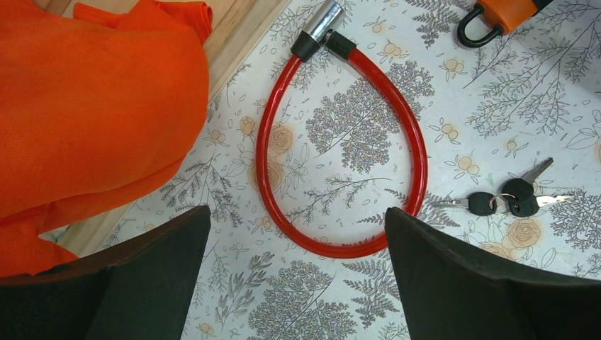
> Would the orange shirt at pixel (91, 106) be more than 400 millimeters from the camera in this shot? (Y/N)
N
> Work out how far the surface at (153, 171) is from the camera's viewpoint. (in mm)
213 millimeters
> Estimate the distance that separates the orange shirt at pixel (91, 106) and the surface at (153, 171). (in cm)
5.8 centimeters
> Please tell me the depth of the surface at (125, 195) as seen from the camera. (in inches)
8.0 inches
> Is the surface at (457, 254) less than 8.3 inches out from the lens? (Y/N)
Y
